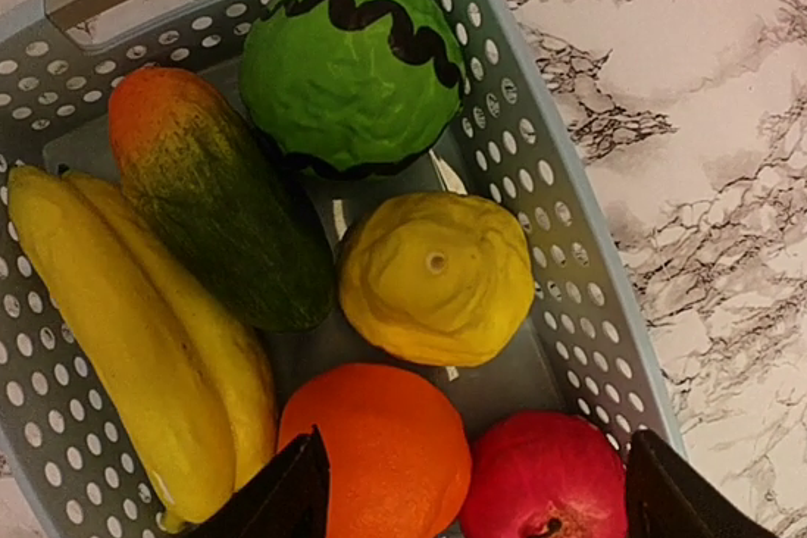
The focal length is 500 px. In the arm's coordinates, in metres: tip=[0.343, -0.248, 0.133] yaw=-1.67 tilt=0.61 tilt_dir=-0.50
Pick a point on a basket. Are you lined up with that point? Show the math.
Basket: at (581, 357)
Where the gripper would land if lowered vertically: (418, 380)
Offset right in the picture ≈ 0.068 m
Offset up in the picture ≈ 0.002 m
Picture right, in the arm's axes = (cos(yaw), sin(yaw)) = (cos(-1.67), sin(-1.67)) = (-0.099, -0.995)
Picture up, in the arm's axes = (-sin(yaw), cos(yaw)) = (0.995, -0.099)
Move = offset right × picture right + offset up × picture up = 0.068 × (-0.099, -0.995) + 0.002 × (0.995, -0.099) = (-0.005, -0.068) m
New position = tip + move = (0.343, -0.248) + (-0.005, -0.068) = (0.338, -0.316) m
Length of the move = √((-0.005)² + (-0.068)²) = 0.068 m
Lined up (within 0.02 m)? 0.068 ≥ 0.02, so no
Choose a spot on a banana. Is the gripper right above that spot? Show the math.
Banana: at (143, 354)
Where the gripper would land if lowered vertically: (418, 380)
Offset right in the picture ≈ -0.092 m
Offset up in the picture ≈ 0.012 m
Picture right, in the arm's axes = (cos(yaw), sin(yaw)) = (cos(-1.67), sin(-1.67)) = (-0.099, -0.995)
Picture up, in the arm's axes = (-sin(yaw), cos(yaw)) = (0.995, -0.099)
Move = offset right × picture right + offset up × picture up = -0.092 × (-0.099, -0.995) + 0.012 × (0.995, -0.099) = (0.021, 0.090) m
New position = tip + move = (0.343, -0.248) + (0.021, 0.090) = (0.364, -0.158) m
Length of the move = √(0.021² + 0.090²) = 0.092 m
Lined up (within 0.02 m)? 0.092 ≥ 0.02, so no
